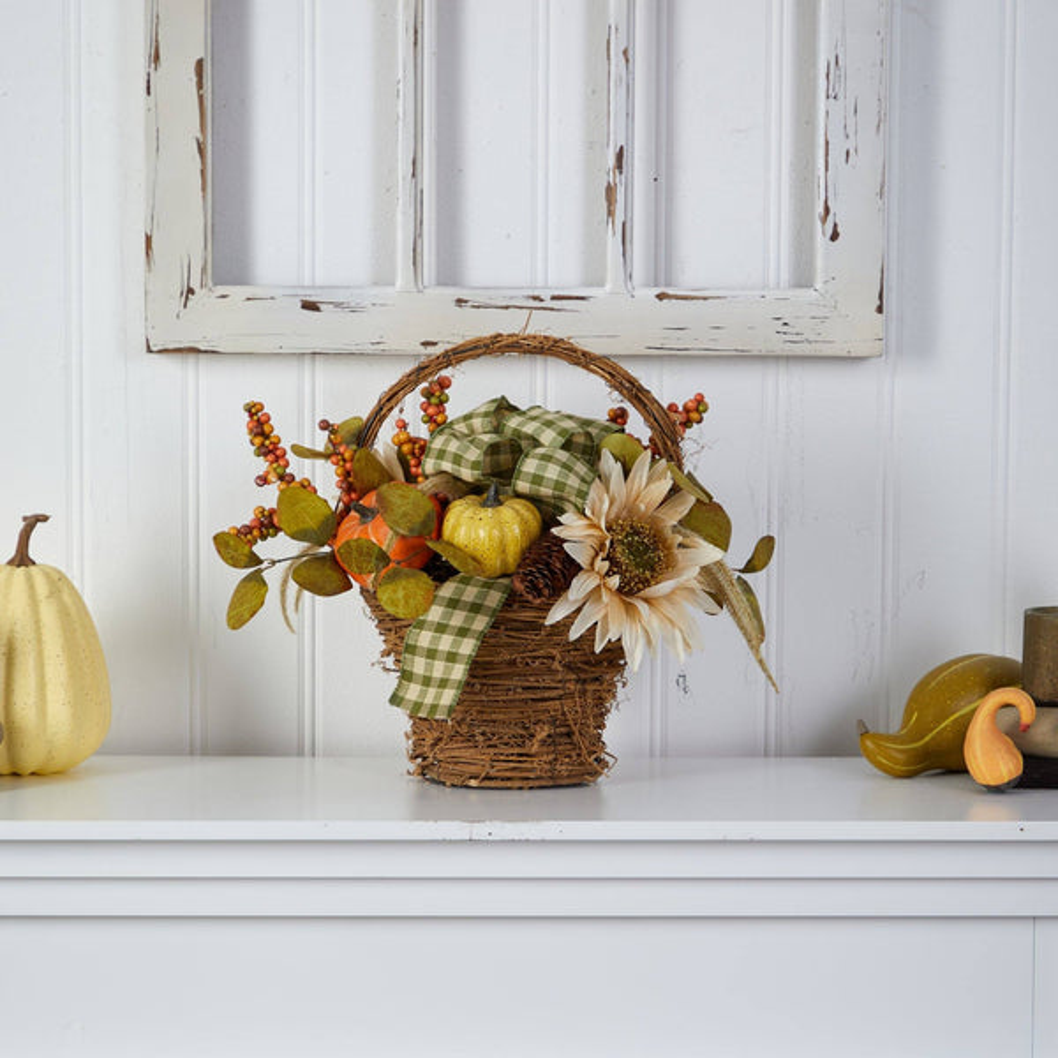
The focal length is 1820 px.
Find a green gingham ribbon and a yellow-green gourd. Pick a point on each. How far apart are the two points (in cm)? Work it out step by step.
Green gingham ribbon: at (528, 475), depth ≈ 110.2 cm
Yellow-green gourd: at (938, 716), depth ≈ 121.7 cm
Gap in the image plane ≈ 31.8 cm
Depth gap = 121.7 − 110.2 = 11.5 cm
Distance = √(gap in the image plane² + depth gap²) = √(31.8² + 11.5²) = 33.8 cm
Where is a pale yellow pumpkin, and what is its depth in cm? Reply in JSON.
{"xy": [492, 529], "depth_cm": 109.6}
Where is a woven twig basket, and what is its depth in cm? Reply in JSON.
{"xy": [521, 653], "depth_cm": 112.2}
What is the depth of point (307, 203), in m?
1.335
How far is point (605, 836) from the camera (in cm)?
107.7
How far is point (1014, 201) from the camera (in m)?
1.337
